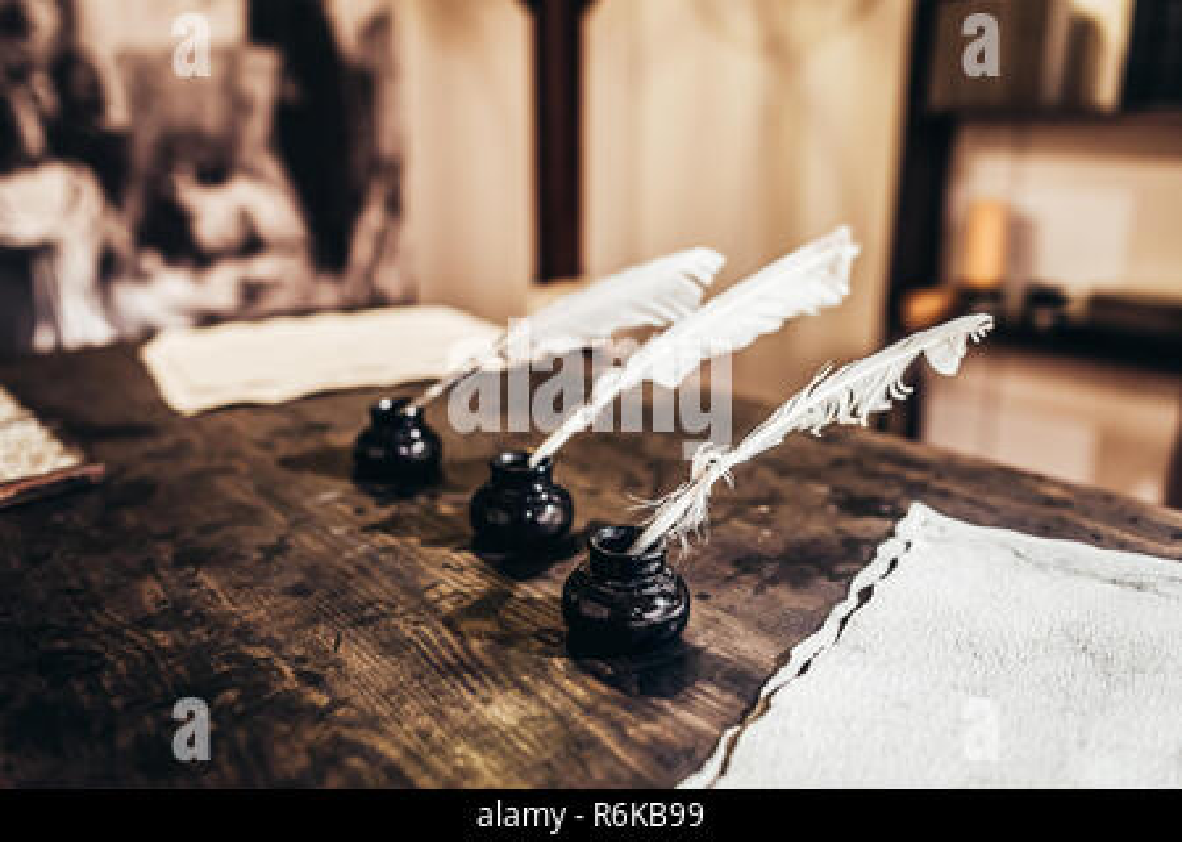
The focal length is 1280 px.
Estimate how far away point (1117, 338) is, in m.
1.430
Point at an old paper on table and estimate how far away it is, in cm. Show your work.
Position in the image: (309, 353)
Endpoints: (151, 372), (498, 330)
Apparent size = sqrt((498 - 151)^2 + (372 - 330)^2) = 350 px
Real size ≈ 30.6 cm
Distance from the camera = focal length * real size / apparent size = 1280 * 30.6 / 350 = 111.9 cm
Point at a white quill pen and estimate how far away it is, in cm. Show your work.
Position in the image: (814, 417)
Endpoints: (630, 551), (991, 317)
Apparent size = sqrt((991 - 630)^2 + (551 - 317)^2) = 430 px
Real size ≈ 19.8 cm
Distance from the camera = focal length * real size / apparent size = 1280 * 19.8 / 430 = 58.9 cm
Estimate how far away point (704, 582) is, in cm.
62.8
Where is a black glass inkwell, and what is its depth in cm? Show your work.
Position in the image: (622, 595)
Endpoints: (591, 653), (659, 543)
Apparent size = sqrt((659 - 591)^2 + (653 - 543)^2) = 129 px
Real size ≈ 5.6 cm
Distance from the camera = focal length * real size / apparent size = 1280 * 5.6 / 129 = 55.6 cm
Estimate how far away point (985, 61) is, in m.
1.470
